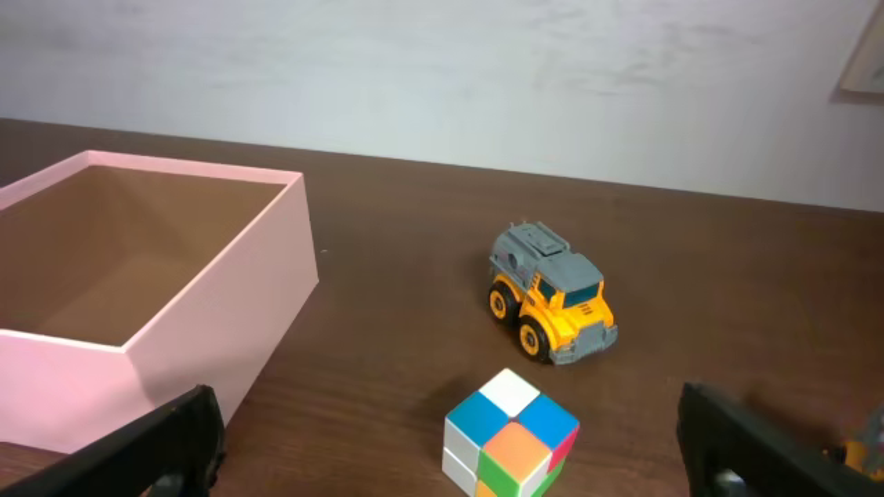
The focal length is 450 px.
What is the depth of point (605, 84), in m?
0.55
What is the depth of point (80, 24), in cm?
60.8
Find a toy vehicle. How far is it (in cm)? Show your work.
Location: (547, 285)
Opposite edges: (497, 237), (596, 351)
Span in pixels = √((596 − 497)² + (351 − 237)²) = 151 px
Physical span ≈ 10.9 cm
Distance = focal length × physical span / span in pixels = 450 × 10.9 / 151 = 32.5 cm
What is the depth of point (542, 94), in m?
0.57
